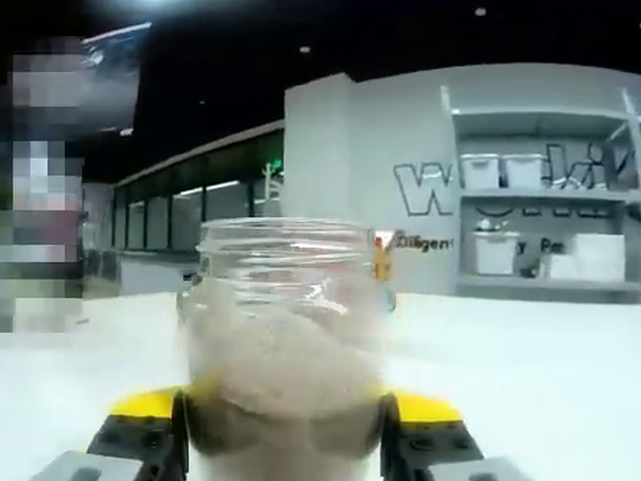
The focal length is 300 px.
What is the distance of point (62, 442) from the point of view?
0.436ft

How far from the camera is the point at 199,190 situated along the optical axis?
450.0cm

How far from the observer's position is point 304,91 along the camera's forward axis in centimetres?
282.6

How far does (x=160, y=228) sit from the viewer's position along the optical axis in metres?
5.05

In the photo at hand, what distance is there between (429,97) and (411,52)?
1.451 ft

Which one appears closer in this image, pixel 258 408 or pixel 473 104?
pixel 258 408

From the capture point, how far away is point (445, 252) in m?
2.40

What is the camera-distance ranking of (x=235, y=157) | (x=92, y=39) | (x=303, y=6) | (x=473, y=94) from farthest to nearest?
(x=235, y=157), (x=473, y=94), (x=303, y=6), (x=92, y=39)

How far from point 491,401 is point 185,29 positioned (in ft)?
9.02

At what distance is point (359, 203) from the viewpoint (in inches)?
109.48

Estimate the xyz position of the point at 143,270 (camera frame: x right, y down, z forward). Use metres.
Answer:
(-1.579, 0.260, 2.394)

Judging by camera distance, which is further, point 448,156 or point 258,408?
point 448,156

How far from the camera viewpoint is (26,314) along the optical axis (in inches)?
16.17

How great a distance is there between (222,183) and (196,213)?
2.387 feet

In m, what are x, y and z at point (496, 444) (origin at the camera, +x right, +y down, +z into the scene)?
(0.155, 0.167, 0.182)

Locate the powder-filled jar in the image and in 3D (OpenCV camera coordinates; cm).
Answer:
(284, 352), at (-0.9, 2.9, 7.5)

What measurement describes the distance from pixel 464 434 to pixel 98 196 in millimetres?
5959

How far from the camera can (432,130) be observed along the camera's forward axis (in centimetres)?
243.3
